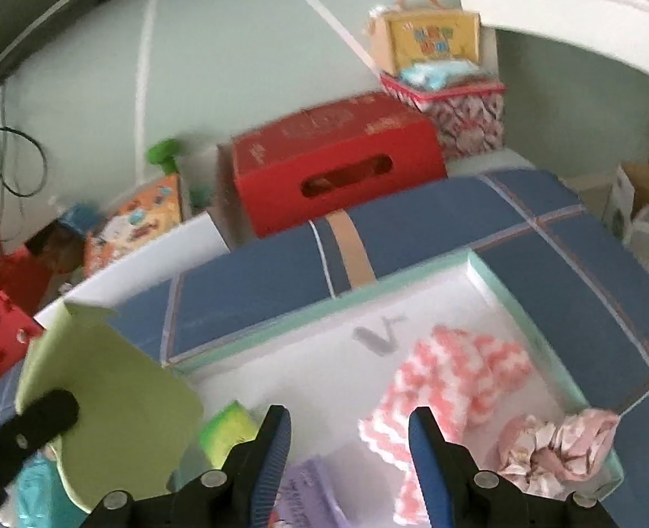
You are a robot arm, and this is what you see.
Operator: Quick one: depth of the pink-and-white zigzag knit at pixel (451,378), in m?
Robot: 0.176
Operator: Quick one: depth of point (537,447), in m?
Robot: 0.161
Operator: Quick one: depth of point (458,132), in m?
Robot: 0.586
Operator: Quick one: depth of the crumpled pink scrunchie at pixel (557,447), in m?
Robot: 0.155
